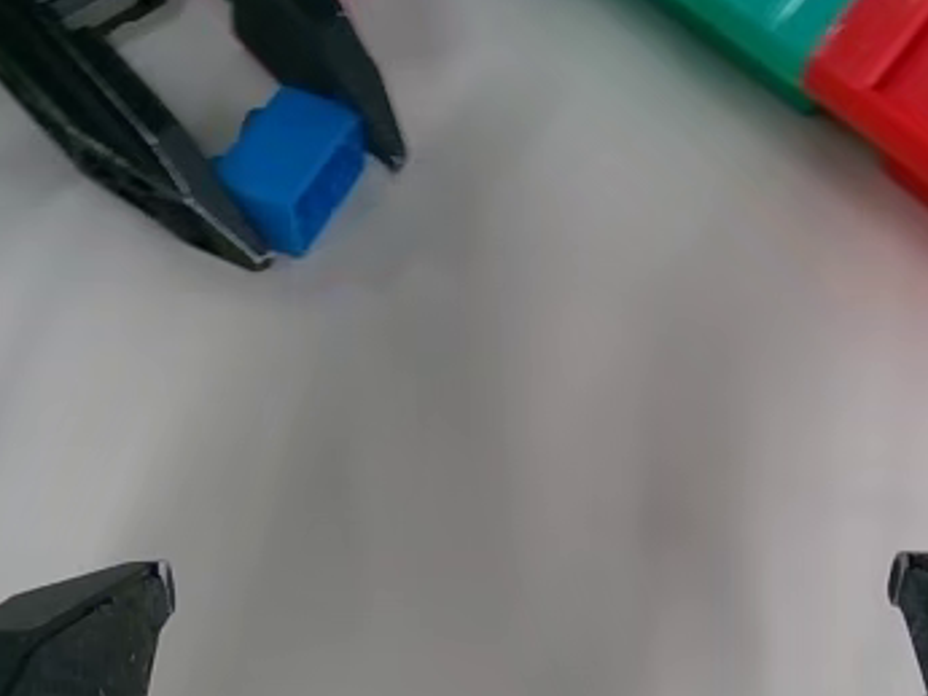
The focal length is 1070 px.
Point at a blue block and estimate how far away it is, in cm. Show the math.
Location: (291, 170)
Edges: (242, 128), (340, 199)
Apparent size = √((340 − 242)² + (199 − 128)²) = 121 px
Actual size ≈ 2.3 cm
Depth = focal length × actual size / apparent size = 1070 × 2.3 / 121 = 20.3 cm
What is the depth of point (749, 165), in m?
0.241
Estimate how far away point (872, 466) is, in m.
0.203
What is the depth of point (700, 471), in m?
0.199
